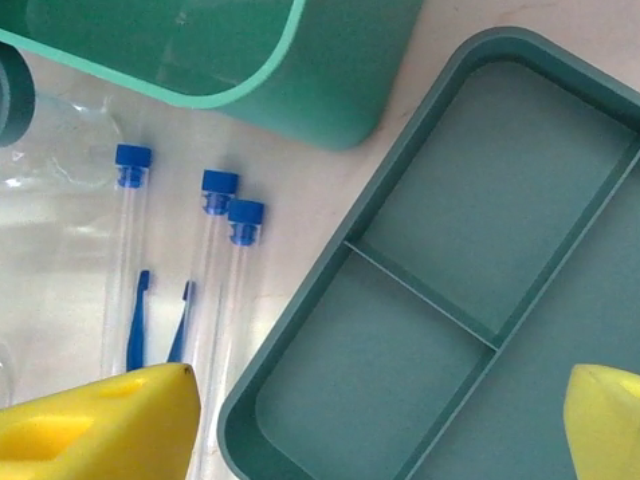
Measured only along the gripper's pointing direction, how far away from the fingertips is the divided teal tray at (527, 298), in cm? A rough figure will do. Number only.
11
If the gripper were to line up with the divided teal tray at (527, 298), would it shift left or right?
right
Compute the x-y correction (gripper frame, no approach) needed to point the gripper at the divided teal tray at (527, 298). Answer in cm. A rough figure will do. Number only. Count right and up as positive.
[6, -6]
